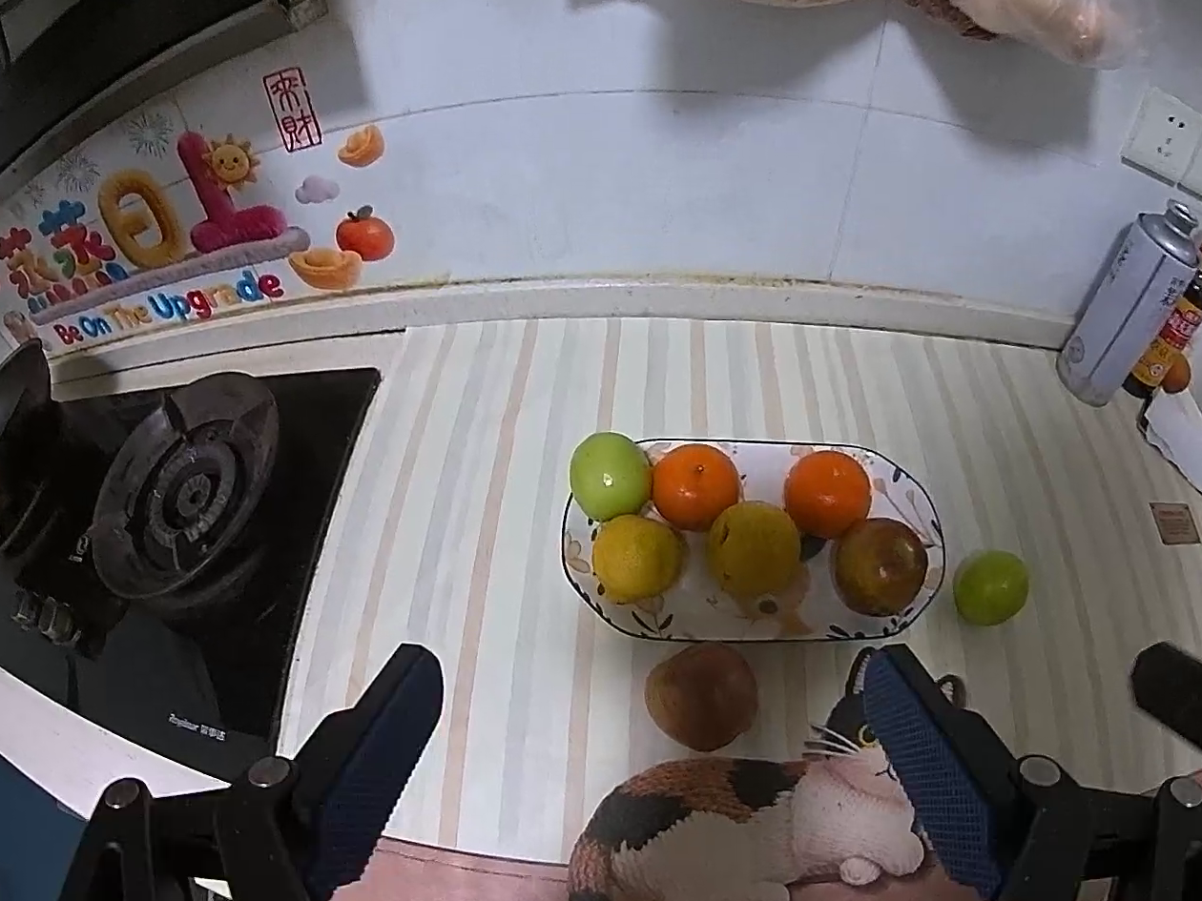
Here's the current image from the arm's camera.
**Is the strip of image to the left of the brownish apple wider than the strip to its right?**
Yes.

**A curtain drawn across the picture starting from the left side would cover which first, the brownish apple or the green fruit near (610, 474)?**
The green fruit.

